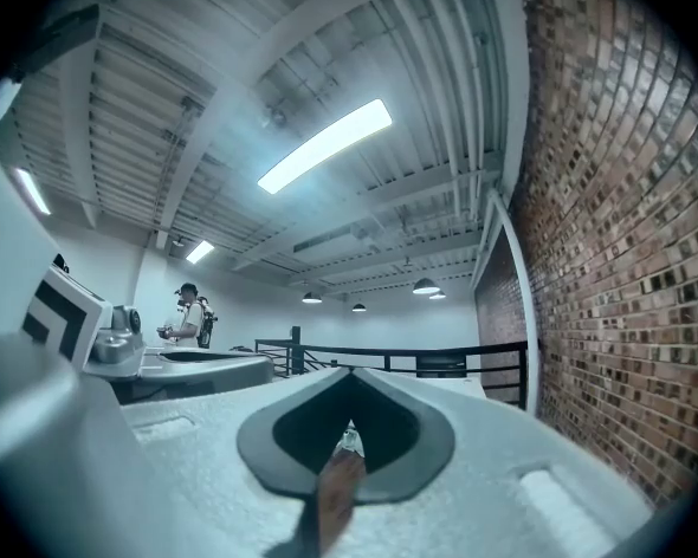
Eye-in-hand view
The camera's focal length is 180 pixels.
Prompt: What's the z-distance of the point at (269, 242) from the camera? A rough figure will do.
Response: 11 ft.

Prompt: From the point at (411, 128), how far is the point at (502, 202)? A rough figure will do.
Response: 4 ft.

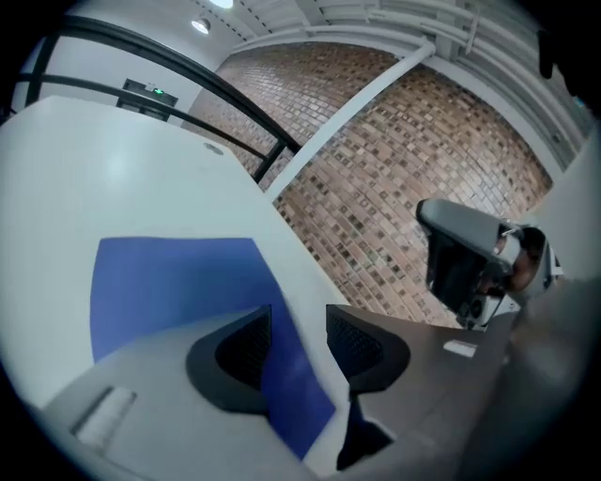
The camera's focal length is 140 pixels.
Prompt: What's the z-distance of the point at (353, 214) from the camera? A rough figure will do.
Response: 3 ft.

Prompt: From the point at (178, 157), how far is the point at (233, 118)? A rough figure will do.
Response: 7 ft.

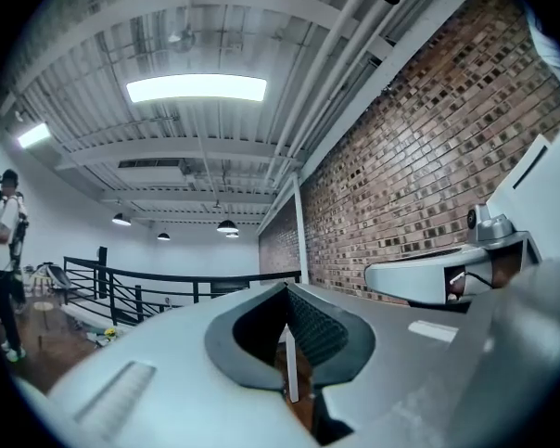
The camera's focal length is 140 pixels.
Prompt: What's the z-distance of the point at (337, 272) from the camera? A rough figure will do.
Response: 5 ft.

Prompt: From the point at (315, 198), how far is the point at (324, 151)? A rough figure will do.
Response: 2 ft.

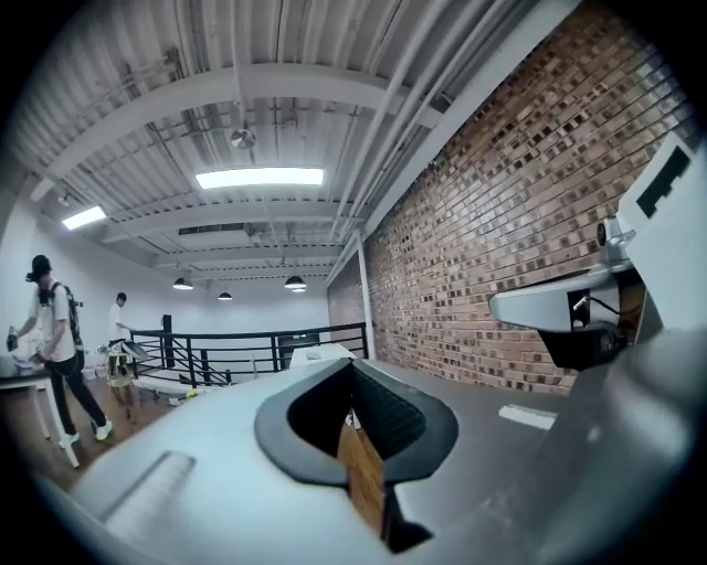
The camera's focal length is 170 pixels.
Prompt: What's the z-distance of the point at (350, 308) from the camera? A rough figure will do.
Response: 13 ft.

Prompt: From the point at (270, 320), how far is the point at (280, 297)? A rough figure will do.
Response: 3 ft.

